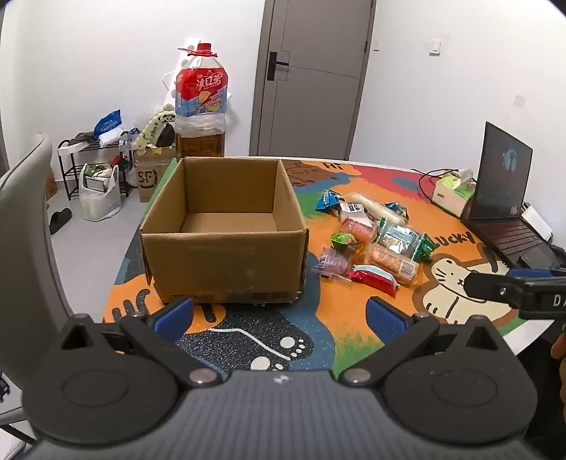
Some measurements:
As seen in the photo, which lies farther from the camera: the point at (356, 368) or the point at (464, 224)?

The point at (464, 224).

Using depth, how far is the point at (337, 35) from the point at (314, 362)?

218.2 centimeters.

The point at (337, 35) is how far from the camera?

157.1 centimeters.

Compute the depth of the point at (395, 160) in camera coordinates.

157.4 centimeters.

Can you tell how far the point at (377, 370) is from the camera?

6.1 centimeters.

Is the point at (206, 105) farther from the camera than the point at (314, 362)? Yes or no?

Yes.

